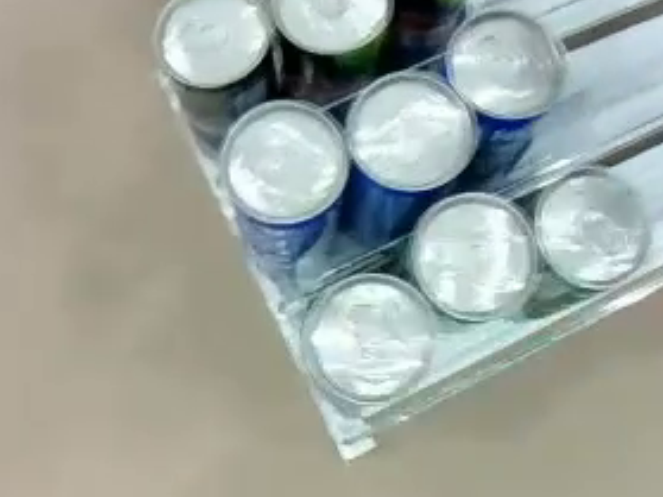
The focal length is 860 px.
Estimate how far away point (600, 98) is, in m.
0.485
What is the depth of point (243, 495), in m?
0.470
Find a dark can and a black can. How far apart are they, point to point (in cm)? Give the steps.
Dark can: at (409, 131), depth ≈ 34.3 cm
Black can: at (215, 39), depth ≈ 36.4 cm
Difference across the image ≈ 9.6 cm
Depth difference = 36.4 - 34.3 = 2.1 cm
Distance = √(difference across the image² + depth difference²) = √(9.6² + 2.1²) = 9.8 cm
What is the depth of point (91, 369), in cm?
47.7
